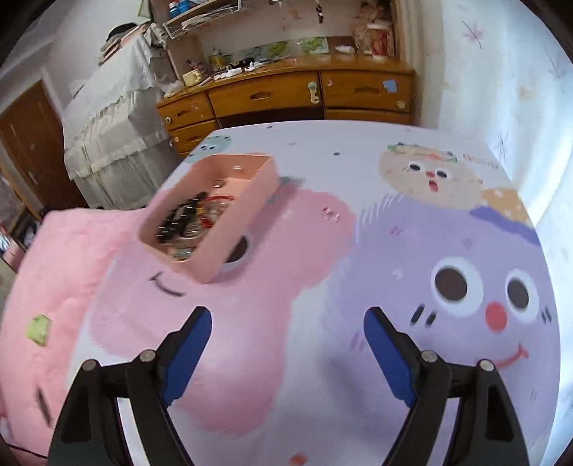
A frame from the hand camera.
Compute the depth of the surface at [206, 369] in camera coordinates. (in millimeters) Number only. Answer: 176
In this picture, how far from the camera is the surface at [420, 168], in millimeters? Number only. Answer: 297
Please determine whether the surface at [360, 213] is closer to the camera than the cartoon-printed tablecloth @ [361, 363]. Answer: no
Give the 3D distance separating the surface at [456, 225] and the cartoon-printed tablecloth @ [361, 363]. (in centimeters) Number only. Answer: 19.9
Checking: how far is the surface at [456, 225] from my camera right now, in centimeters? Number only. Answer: 22.1
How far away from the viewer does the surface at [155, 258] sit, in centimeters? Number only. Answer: 28.2
